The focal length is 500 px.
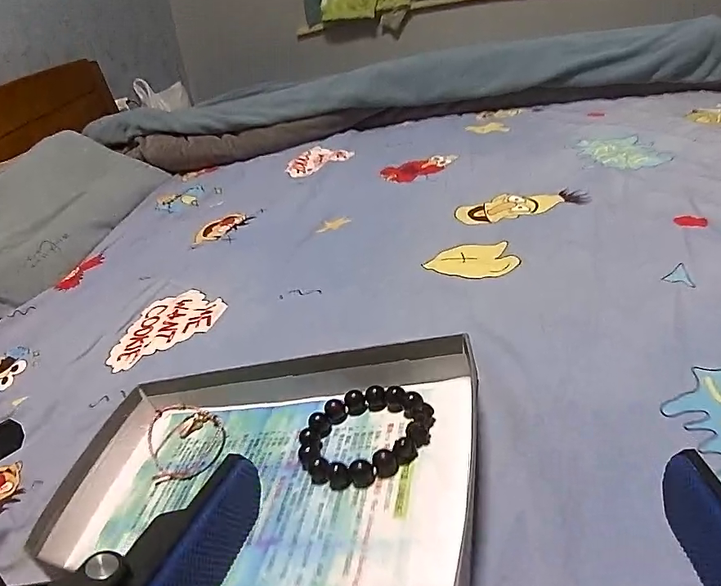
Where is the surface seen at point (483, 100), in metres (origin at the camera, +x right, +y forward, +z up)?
(0.273, 1.096, 0.455)

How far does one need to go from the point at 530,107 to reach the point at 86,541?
114.7 cm

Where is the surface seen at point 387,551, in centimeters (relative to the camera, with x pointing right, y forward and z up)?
(1.0, 23.1, -13.0)

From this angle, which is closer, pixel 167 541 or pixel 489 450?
pixel 167 541

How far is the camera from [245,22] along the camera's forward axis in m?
2.210

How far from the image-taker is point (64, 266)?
0.878m

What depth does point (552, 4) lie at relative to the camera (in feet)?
6.123

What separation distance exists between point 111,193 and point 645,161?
116.3 centimetres

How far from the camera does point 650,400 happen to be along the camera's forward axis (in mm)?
255

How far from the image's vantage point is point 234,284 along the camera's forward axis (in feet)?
2.013

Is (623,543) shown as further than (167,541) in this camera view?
Yes

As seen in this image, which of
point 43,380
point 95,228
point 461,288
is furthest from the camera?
point 95,228

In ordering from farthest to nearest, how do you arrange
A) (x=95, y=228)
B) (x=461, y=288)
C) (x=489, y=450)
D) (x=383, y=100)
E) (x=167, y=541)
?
(x=383, y=100)
(x=95, y=228)
(x=461, y=288)
(x=489, y=450)
(x=167, y=541)

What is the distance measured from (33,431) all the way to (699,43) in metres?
1.398

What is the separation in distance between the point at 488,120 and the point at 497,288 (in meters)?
0.718

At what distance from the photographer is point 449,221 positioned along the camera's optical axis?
1.937ft

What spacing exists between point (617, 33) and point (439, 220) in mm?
844

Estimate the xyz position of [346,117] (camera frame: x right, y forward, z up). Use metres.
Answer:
(-0.047, 1.200, 0.434)

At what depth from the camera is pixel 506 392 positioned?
12.00 inches

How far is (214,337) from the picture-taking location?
1.665 feet

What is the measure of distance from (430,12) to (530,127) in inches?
58.78

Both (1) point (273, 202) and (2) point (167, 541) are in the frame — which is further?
(1) point (273, 202)

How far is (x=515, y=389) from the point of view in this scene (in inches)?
11.95
